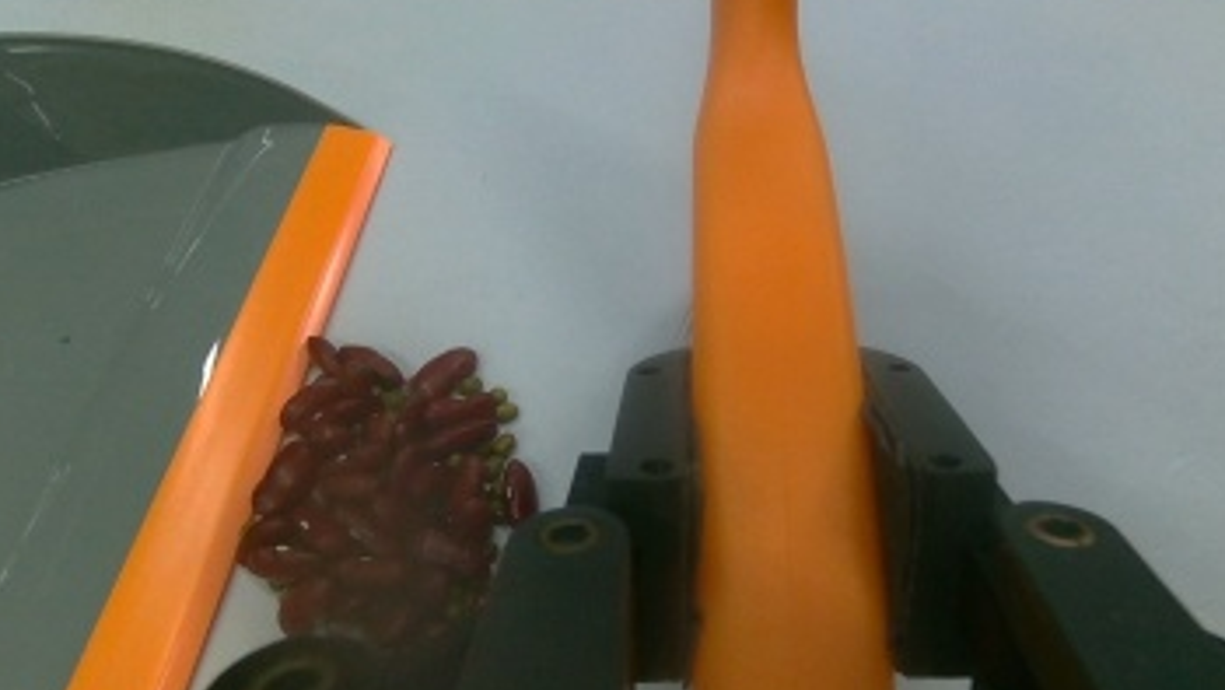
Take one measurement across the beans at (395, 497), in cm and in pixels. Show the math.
Real size ≈ 4.6 cm
Edges: (274, 457), (490, 529)
Apparent size = √((490 − 274)² + (529 − 457)²) = 228 px
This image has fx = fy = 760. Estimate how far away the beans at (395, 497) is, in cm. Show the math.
Depth = focal length × real size / apparent size = 760 × 4.6 / 228 = 15.3 cm
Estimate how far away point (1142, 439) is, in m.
0.170
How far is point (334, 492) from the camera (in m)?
0.149
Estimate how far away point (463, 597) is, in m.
0.142
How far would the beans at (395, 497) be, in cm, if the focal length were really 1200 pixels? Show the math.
Depth = focal length × real size / apparent size = 1200 × 4.6 / 228 = 24.2 cm
